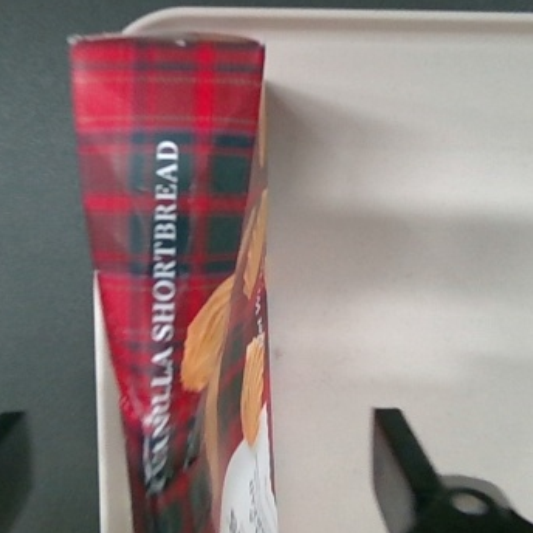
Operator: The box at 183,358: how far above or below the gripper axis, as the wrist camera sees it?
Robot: up: 3.1 centimetres
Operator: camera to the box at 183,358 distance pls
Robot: about 12.4 centimetres
